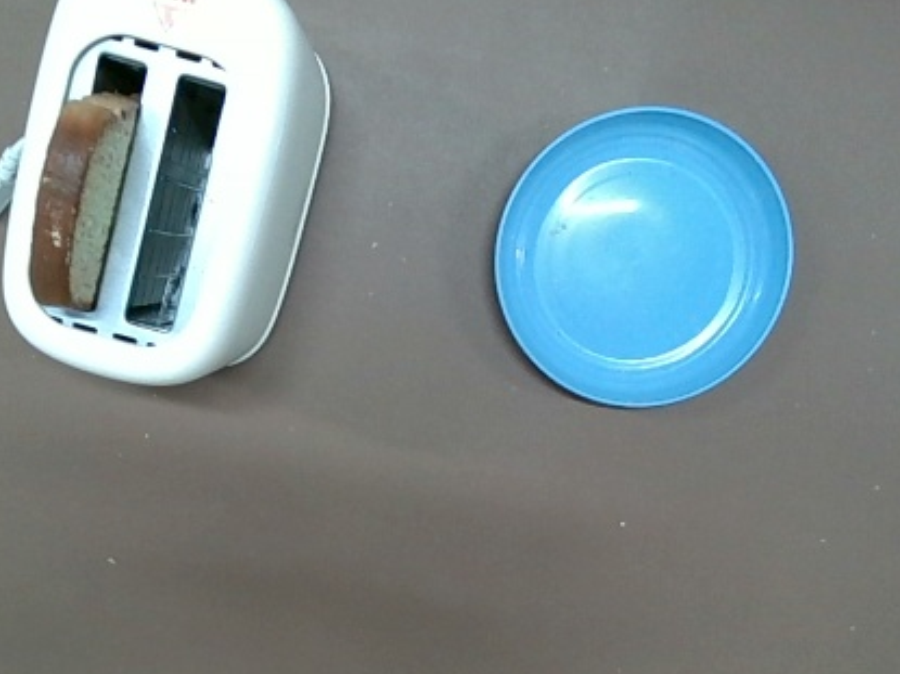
Input: Moving sideways at a steady speed, the toaster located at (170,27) would exit the picture quickest by heading which way, left or right?
Output: left
Input: After spinning the image a half circle, would the toaster lie right or left of centre?
Output: right
